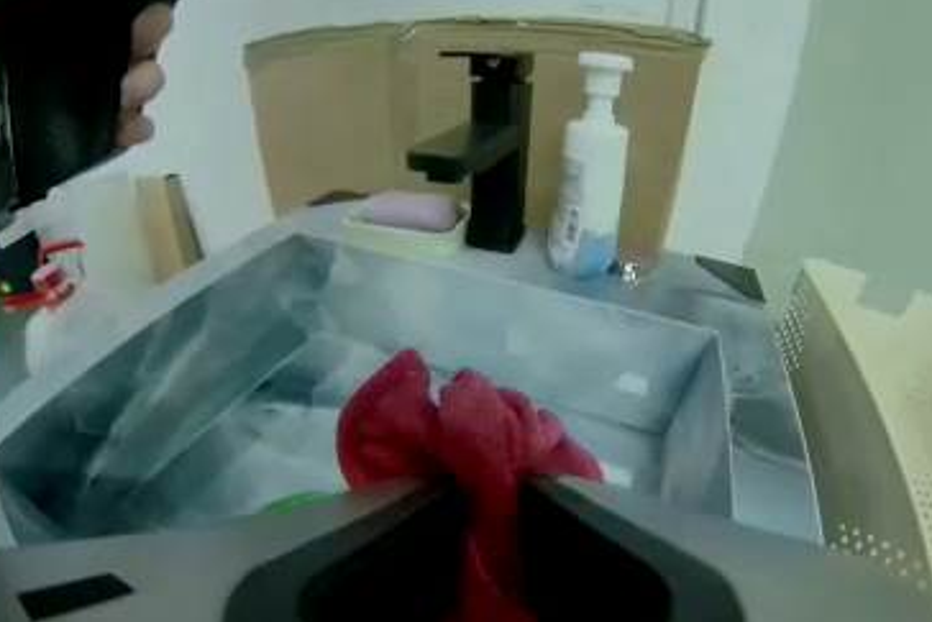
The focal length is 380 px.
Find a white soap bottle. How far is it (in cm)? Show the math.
Pixel: (595, 144)
Edges: (578, 278), (604, 54)
Size in pixels = sqrt((604 - 578)**2 + (278 - 54)**2) = 226 px
True size ~ 16.7 cm
Distance = focal length * true size / size in pixels = 380 * 16.7 / 226 = 28.1 cm
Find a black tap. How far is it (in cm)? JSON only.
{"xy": [487, 147], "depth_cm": 24.2}
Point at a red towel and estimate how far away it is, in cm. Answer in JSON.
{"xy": [482, 426], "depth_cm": 10.6}
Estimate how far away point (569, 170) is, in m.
0.275
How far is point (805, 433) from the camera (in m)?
0.263
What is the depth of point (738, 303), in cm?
29.8
